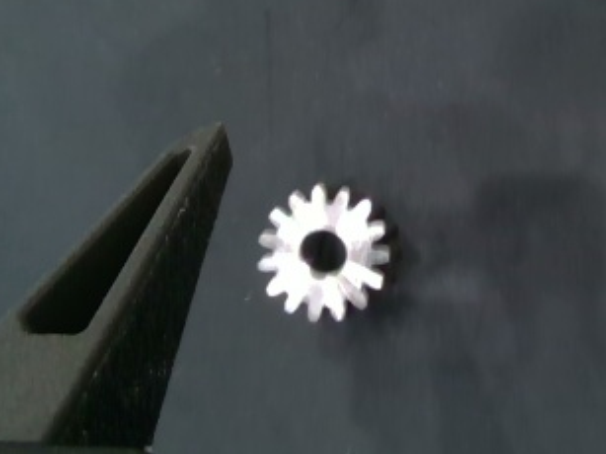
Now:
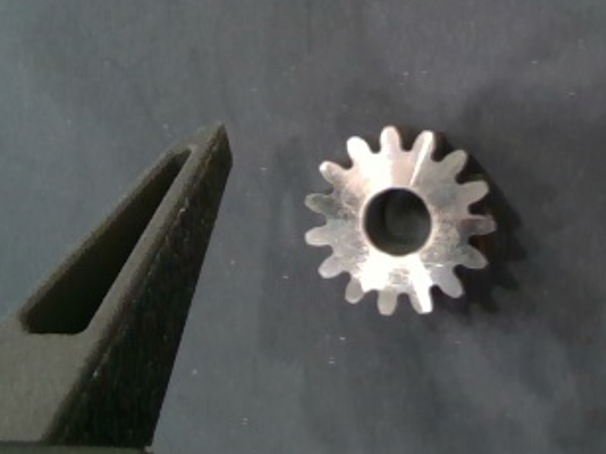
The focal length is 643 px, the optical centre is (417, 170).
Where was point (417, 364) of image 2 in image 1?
[342, 366]
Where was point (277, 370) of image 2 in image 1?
[237, 370]
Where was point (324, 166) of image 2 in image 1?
[273, 214]
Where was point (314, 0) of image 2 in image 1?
[274, 97]
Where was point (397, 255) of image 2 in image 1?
[322, 278]
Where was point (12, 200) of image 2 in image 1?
[45, 238]
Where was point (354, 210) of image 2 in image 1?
[292, 245]
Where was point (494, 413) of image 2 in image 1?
[399, 405]
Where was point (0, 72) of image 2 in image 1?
[44, 143]
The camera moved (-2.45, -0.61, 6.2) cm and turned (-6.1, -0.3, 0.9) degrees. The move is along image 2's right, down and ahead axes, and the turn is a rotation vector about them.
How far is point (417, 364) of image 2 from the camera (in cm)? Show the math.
In image 1: (342, 366)
Lens distortion: small
Without the rotation = (342, 366) rotated by (6.1, 0.3, -0.9) degrees = (350, 294)
Shift in y = 294 - 364 = -70 px
Pixels from centre = 294 - 170 = 124 px
Depth = (focal length · move down - pixels from centre · move ahead) / shift = (643 · (-0.61) - 124 · 6.2) / (-70) = (-392.23 - 768.8) / (-70) = -1161.03 / (-70) = 16.6 cm
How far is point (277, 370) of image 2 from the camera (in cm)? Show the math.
In image 1: (237, 370)
Lens distortion: small
Without the rotation = (237, 370) rotated by (6.1, 0.3, -0.9) degrees = (248, 300)
Shift in y = 300 - 370 = -70 px
Pixels from centre = 300 - 170 = 130 px
Depth = (focal length · move down - pixels from centre · move ahead) / shift = (643 · (-0.61) - 130 · 6.2) / (-70) = (-392.23 - 806) / (-70) = -1198.23 / (-70) = 17.1 cm
